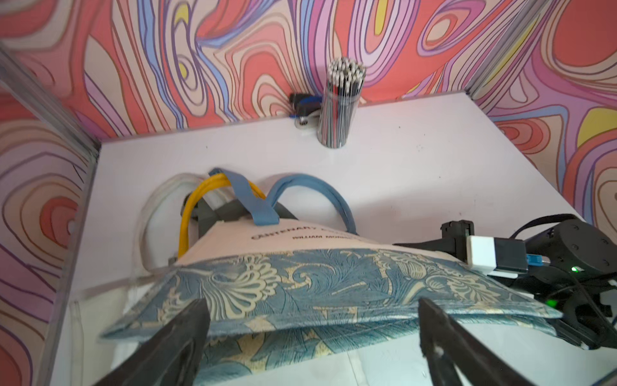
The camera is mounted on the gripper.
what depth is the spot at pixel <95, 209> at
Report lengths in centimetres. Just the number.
43.9
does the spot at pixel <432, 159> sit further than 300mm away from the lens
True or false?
True.
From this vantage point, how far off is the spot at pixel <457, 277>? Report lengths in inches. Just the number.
8.4
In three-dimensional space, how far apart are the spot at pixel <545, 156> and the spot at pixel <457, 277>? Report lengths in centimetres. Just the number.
72.6
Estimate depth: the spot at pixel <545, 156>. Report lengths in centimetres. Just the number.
64.3
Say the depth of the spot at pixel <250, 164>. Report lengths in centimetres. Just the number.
53.0
